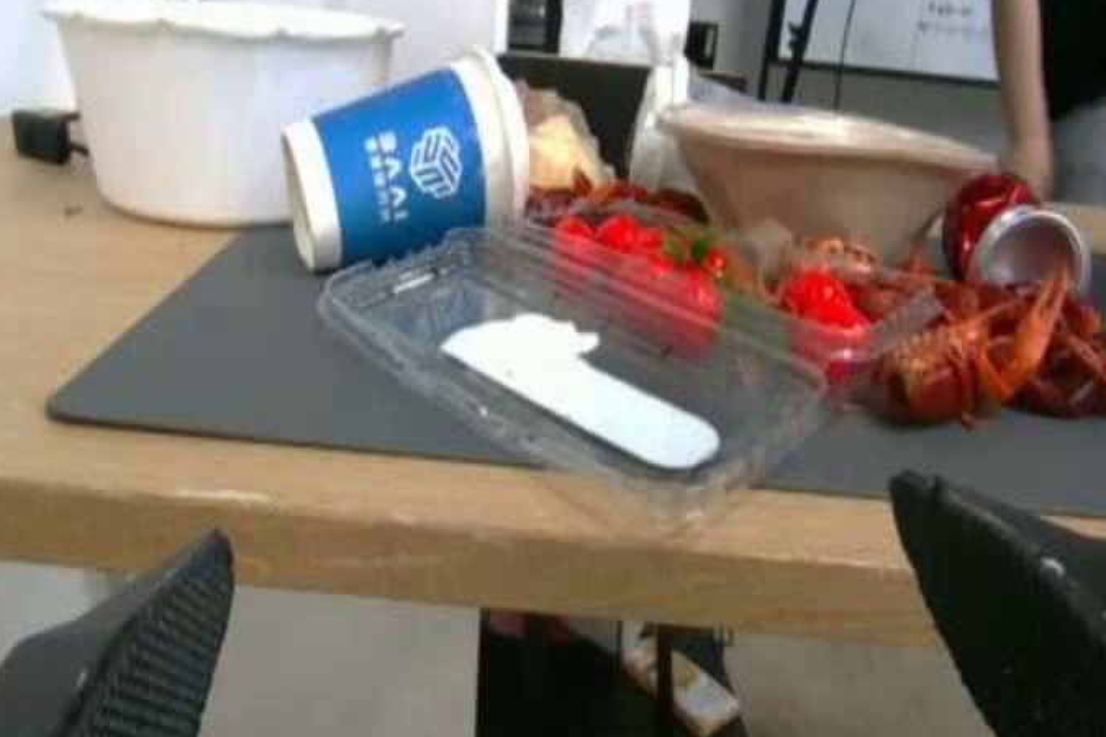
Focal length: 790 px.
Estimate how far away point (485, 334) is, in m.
0.34
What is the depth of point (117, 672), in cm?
8.9
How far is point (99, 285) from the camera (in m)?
0.37
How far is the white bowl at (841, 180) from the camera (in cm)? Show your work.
Actual size ≈ 14.0 cm
Edge pixels: (682, 151), (947, 200)
Size in the image = √((947 − 682)² + (200 − 151)²) = 269 px
Distance from the camera = focal length × actual size ÷ size in the image = 790 × 14.0 ÷ 269 = 41.1 cm
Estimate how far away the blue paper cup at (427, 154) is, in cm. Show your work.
Actual size ≈ 12.3 cm
Edge pixels: (290, 198), (524, 124)
Size in the image = √((524 − 290)² + (198 − 124)²) = 245 px
Distance from the camera = focal length × actual size ÷ size in the image = 790 × 12.3 ÷ 245 = 39.7 cm
